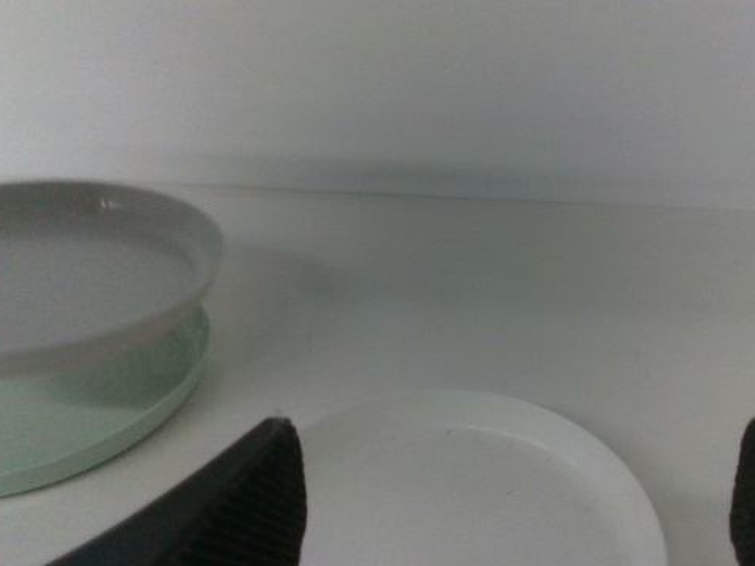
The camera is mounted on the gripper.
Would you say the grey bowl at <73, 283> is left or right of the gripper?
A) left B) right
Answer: A
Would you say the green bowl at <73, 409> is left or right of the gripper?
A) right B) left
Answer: B
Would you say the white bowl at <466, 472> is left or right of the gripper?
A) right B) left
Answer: B
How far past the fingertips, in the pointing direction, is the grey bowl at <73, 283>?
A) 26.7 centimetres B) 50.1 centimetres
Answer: A
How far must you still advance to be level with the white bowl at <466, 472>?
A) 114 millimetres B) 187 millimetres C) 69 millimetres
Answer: B
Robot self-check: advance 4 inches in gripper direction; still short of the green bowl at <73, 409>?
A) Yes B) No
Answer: A
